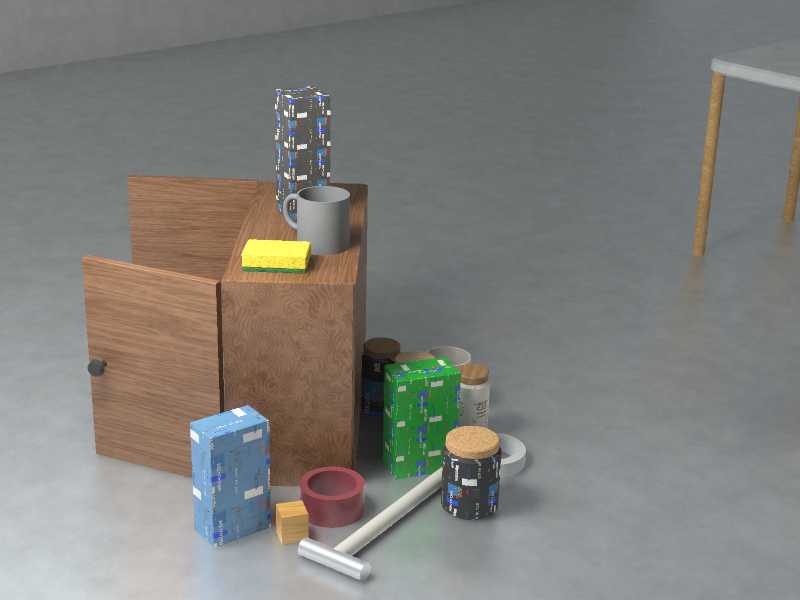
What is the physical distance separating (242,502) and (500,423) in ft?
1.825

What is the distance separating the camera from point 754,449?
89.24 inches

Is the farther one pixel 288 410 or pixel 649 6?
pixel 649 6

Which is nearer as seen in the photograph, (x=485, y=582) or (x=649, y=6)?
(x=485, y=582)

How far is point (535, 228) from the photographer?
10.725ft

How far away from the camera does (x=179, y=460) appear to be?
6.986ft

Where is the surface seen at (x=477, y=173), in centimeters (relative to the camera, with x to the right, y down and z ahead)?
(21.2, -34.7, 367.3)

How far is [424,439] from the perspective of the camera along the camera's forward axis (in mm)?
2137

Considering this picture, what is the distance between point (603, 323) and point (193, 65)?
2.507 meters

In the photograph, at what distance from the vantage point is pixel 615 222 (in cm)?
332.4

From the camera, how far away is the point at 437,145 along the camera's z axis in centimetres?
391.6

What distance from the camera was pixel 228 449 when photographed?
1.911 m

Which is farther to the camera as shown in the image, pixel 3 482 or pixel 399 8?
pixel 399 8

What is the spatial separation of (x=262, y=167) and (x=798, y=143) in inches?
55.54

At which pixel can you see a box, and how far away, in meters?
(301, 142), 2.191 meters

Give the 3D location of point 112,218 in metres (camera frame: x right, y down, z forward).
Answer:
(-0.701, -0.199, 3.265)

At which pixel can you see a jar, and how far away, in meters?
(474, 395), 2.221 meters

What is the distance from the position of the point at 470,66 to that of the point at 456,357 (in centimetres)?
268.4

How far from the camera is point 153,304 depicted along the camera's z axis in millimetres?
2040
